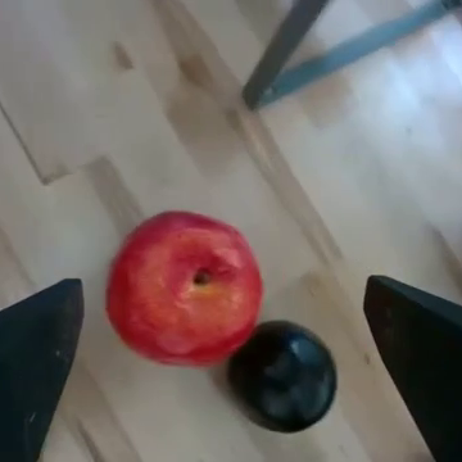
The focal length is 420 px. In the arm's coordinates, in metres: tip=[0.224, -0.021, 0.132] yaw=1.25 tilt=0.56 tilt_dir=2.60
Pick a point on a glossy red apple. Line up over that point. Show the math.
Glossy red apple: at (184, 288)
Where the gripper would land: (195, 303)
Gap right in the image ≈ -0.005 m
Gap up in the image ≈ 0.007 m
Image right, in the arm's axes = (cos(yaw), sin(yaw)) = (cos(1.25), sin(1.25)) = (0.315, 0.949)
Image up, in the arm's axes = (-sin(yaw), cos(yaw)) = (-0.949, 0.315)
Move = gap right · image right + gap up · image up = -0.005 · (0.315, 0.949) + 0.007 · (-0.949, 0.315) = (-0.008, -0.003) m
Target = tip + move = (0.224, -0.021) + (-0.008, -0.003) = (0.216, -0.024) m
Distance to move = √((-0.008)² + (-0.003)²) = 0.009 m
Lined up to begin with (within 0.02 m)? 0.009 < 0.02, so yes
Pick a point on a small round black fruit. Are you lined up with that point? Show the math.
Small round black fruit: at (282, 376)
Where the gripper would land: (195, 303)
Gap right in the image ≈ 0.049 m
Gap up in the image ≈ -0.036 m
Image right, in the arm's axes = (cos(yaw), sin(yaw)) = (cos(1.25), sin(1.25)) = (0.315, 0.949)
Image up, in the arm's axes = (-sin(yaw), cos(yaw)) = (-0.949, 0.315)
Move = gap right · image right + gap up · image up = 0.049 · (0.315, 0.949) + (-0.036) · (-0.949, 0.315) = (0.050, 0.035) m
Target = tip + move = (0.224, -0.021) + (0.050, 0.035) = (0.274, 0.014) m
Distance to move = √(0.050² + 0.035²) = 0.061 m
Lined up (within 0.02 m)? 0.061 ≥ 0.02, so no
